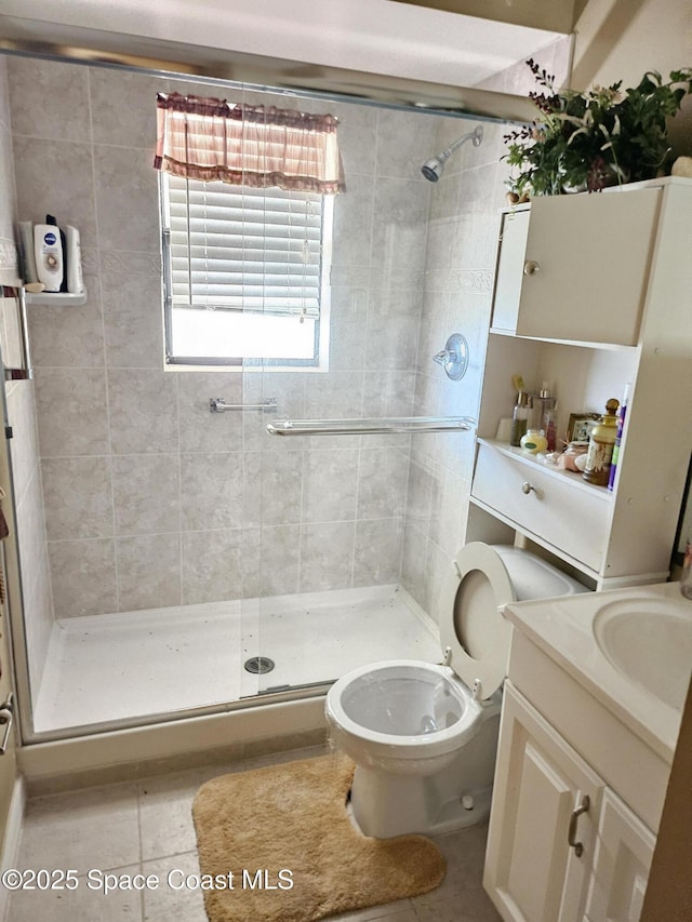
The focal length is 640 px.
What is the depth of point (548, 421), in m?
1.94
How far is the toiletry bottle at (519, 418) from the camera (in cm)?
195.5
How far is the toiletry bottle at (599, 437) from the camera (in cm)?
157.7
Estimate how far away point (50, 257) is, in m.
2.21
